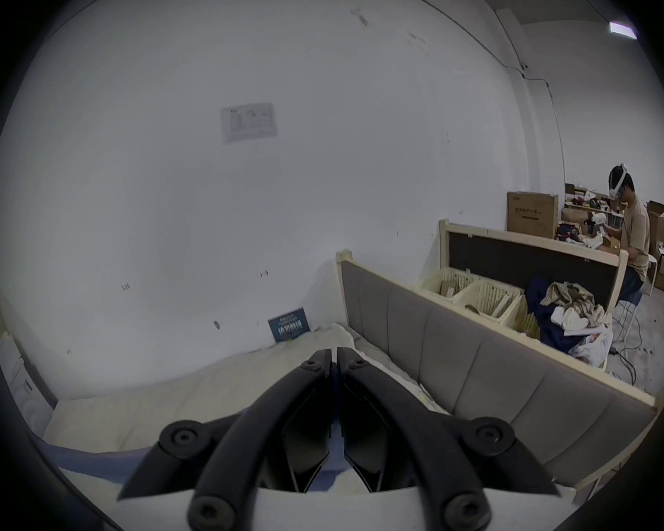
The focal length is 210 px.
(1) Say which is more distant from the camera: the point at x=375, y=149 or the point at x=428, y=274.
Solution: point at x=428, y=274
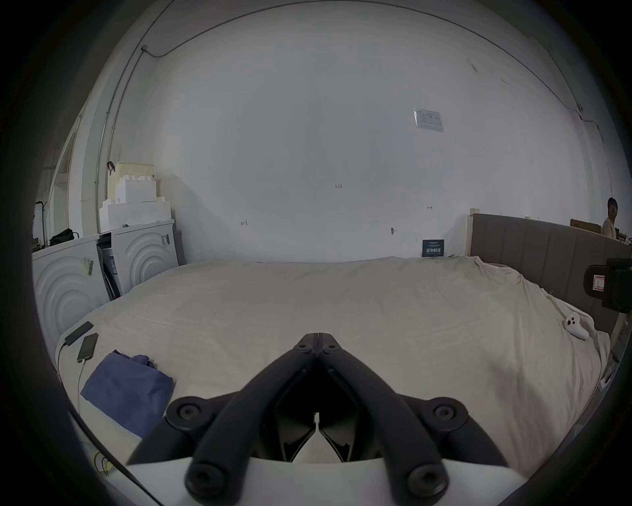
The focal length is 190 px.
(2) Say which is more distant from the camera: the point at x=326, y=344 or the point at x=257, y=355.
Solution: point at x=257, y=355
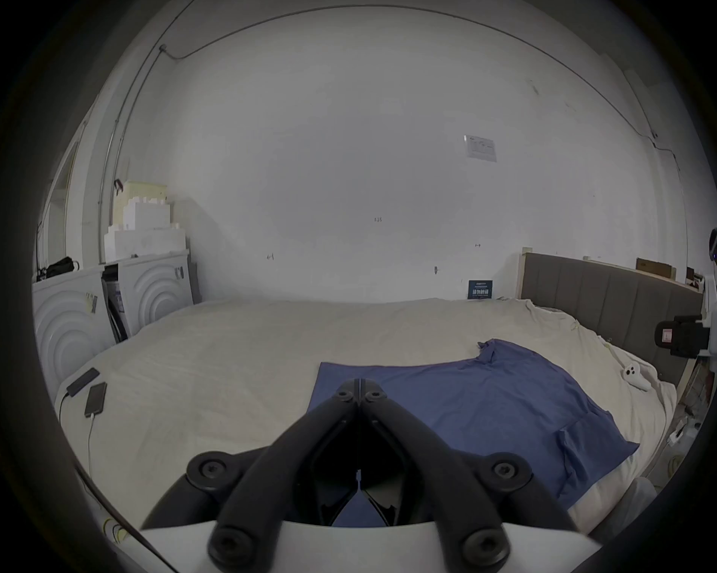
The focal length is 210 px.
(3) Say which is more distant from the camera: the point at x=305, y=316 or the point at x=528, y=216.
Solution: point at x=528, y=216
